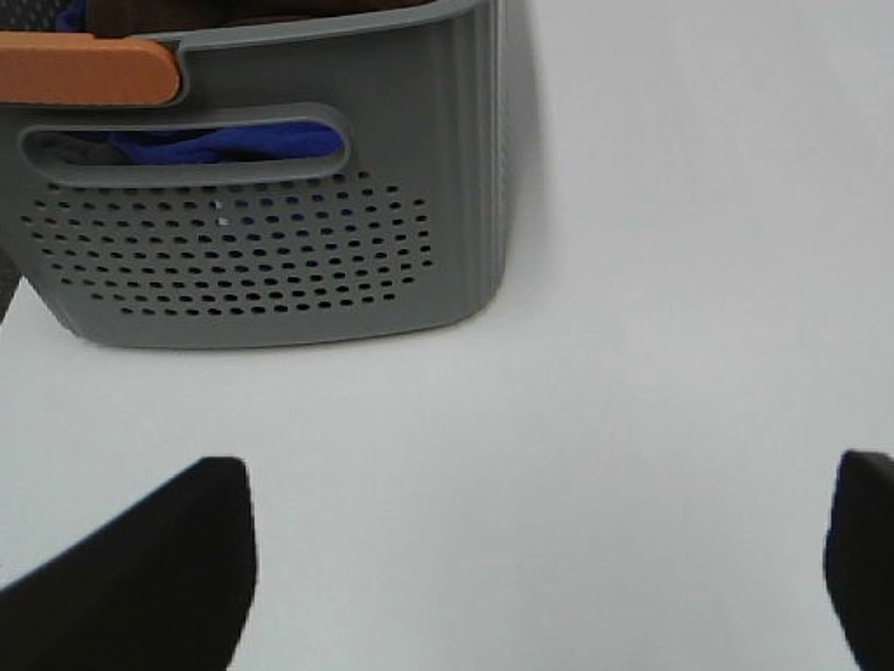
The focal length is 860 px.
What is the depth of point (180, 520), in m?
0.097
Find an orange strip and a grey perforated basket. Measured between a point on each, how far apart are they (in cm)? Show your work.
Orange strip: pixel (75, 72), depth: about 29.5 cm
Grey perforated basket: pixel (265, 239), depth: about 37.5 cm
Gap in the image plane: about 6.5 cm
Depth gap = 37.5 - 29.5 = 8.0 cm
Distance = sqrt(gap in the image plane^2 + depth gap^2) = sqrt(6.5^2 + 8.0^2) = 10.3 cm
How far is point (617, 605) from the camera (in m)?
0.356
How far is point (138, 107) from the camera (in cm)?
31.0
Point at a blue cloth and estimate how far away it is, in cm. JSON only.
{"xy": [229, 142], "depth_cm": 35.0}
